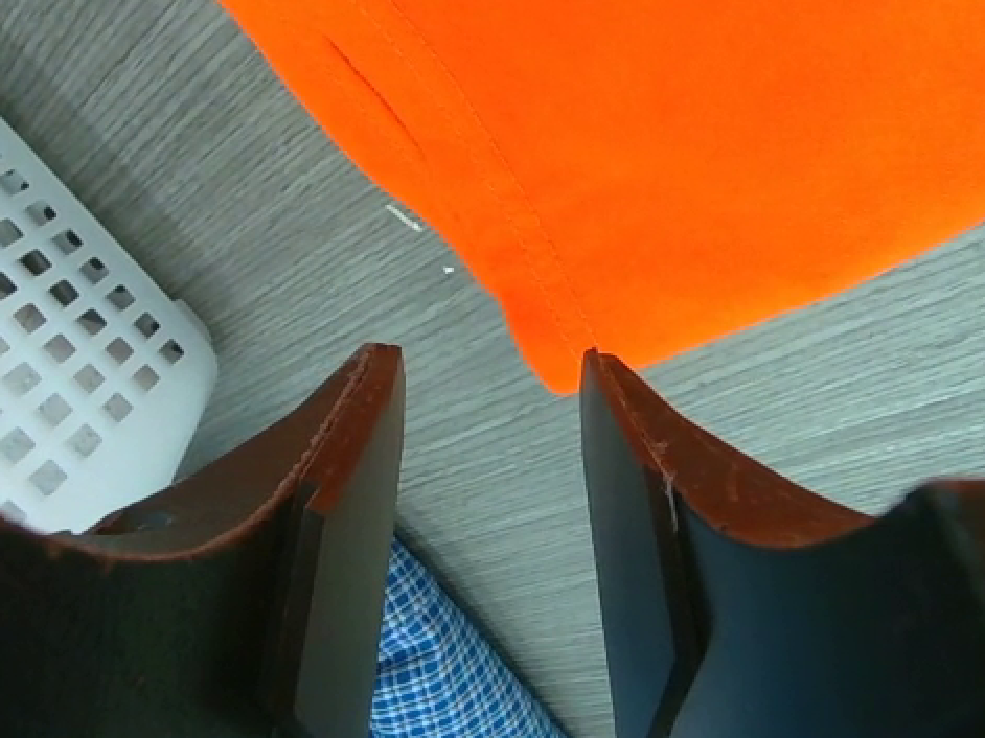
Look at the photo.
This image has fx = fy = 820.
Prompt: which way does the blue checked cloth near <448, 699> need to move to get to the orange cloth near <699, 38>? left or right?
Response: Right.

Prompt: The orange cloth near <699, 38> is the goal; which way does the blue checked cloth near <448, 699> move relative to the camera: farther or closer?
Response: Closer.

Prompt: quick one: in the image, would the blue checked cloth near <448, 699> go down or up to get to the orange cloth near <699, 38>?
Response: Up.

